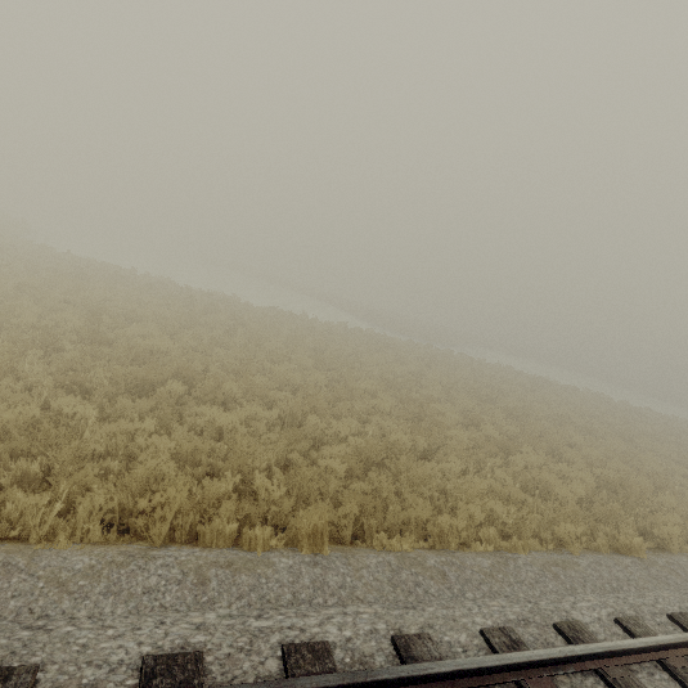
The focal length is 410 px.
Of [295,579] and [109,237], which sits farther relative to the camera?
[109,237]

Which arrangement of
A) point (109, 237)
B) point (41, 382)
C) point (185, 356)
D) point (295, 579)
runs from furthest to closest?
point (109, 237) → point (185, 356) → point (41, 382) → point (295, 579)

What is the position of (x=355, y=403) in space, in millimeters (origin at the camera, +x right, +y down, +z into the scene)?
(350, 1771, 12239)

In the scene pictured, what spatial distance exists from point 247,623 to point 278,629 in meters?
0.28

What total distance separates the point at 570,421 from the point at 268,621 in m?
18.7

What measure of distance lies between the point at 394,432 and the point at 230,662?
751 centimetres

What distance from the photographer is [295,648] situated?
11.4ft

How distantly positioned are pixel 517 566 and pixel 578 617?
1039 mm

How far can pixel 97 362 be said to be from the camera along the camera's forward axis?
30.3 ft

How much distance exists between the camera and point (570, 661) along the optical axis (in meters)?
4.10

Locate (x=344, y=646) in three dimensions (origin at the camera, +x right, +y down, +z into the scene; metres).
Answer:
(0.00, 2.72, 3.69)

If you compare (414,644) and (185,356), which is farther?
(185,356)

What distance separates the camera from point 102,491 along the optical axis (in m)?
5.12

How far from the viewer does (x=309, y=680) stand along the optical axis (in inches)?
120

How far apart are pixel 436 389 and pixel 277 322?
9.38m

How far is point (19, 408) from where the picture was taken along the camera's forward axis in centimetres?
612

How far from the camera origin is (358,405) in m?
12.2

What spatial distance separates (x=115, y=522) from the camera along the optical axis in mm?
5206

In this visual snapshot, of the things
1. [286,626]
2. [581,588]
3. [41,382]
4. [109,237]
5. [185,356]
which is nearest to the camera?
[286,626]

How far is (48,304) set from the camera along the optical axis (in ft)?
42.6

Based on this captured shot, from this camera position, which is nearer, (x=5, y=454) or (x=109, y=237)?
(x=5, y=454)
